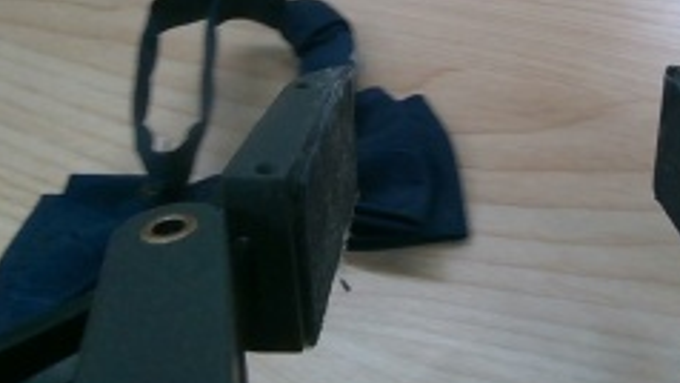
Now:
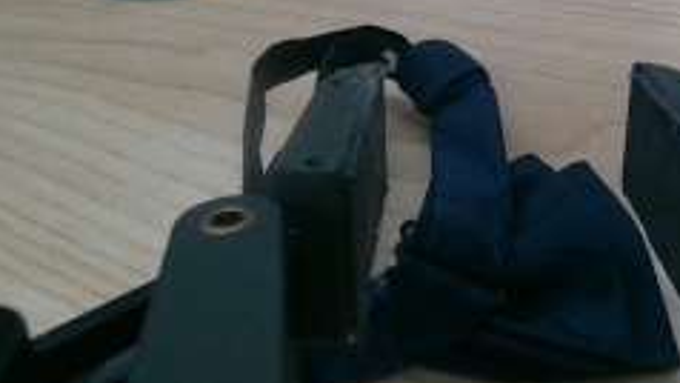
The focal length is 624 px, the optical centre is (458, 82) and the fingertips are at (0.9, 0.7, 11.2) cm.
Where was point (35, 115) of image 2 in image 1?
out of view
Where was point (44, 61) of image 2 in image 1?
out of view
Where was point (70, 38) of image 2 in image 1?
out of view
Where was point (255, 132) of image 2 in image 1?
[146, 68]
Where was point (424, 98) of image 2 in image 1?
[298, 42]
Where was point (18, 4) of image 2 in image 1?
out of view
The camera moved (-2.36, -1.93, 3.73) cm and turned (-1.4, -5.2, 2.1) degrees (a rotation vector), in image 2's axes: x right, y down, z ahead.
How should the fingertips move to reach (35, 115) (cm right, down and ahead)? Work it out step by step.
Match in image 1: out of view, so can't triangulate
Depth by eye ≈ 20.2 cm
Right of the camera = (x - centre x) × depth / focal length = (35 - 458) × 20.2 / 624 = -13.7 cm
Down from the camera = (y - centre y) × depth / focal length = (115 - 82) × 20.2 / 624 = 1.1 cm
From the fingertips = (right, down, depth) - fingertips = (-13.7, 1.1, 20.2) - (0.9, 0.7, 11.2) = (-14.6, 0.4, 9.0) cm
Is that point where the fingertips would close? no
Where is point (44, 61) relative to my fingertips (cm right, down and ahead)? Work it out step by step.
Match in image 1: out of view, so can't triangulate
Depth by eye ≈ 22.1 cm
Right of the camera = (x - centre x) × depth / focal length = (44 - 458) × 22.1 / 624 = -14.7 cm
Down from the camera = (y - centre y) × depth / focal length = (61 - 82) × 22.1 / 624 = -0.7 cm
From the fingertips = (right, down, depth) - fingertips = (-14.7, -0.7, 22.1) - (0.9, 0.7, 11.2) = (-15.6, -1.4, 10.9) cm
Is that point where the fingertips would close? no
